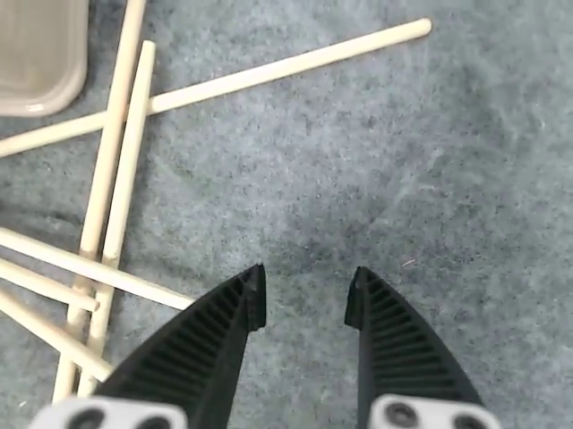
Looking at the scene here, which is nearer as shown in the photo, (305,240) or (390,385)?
(390,385)

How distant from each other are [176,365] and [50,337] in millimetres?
80

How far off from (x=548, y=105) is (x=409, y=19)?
6.3cm

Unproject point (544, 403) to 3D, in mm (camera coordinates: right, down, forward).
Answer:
(93, 71, 151)

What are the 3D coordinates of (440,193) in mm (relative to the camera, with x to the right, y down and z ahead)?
(55, -8, 153)

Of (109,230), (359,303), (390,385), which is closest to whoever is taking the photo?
(390,385)

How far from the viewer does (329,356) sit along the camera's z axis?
149mm

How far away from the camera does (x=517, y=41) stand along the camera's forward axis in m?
0.156

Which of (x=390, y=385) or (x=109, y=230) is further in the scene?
(x=109, y=230)

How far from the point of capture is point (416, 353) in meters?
0.093

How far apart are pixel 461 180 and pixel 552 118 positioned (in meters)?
0.043

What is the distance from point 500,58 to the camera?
155mm

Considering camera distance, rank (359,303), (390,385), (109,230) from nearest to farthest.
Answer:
(390,385) < (359,303) < (109,230)

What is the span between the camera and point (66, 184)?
14.9cm

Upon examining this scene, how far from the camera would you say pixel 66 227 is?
148 millimetres

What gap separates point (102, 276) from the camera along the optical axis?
0.141 meters

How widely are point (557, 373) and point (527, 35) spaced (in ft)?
0.424

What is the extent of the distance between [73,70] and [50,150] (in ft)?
0.100

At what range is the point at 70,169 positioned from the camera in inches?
5.89

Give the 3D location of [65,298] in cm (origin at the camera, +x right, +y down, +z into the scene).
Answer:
(-8.0, 2.9, 14.2)

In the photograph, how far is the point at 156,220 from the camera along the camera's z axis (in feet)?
0.492

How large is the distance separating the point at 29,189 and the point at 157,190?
4.6cm
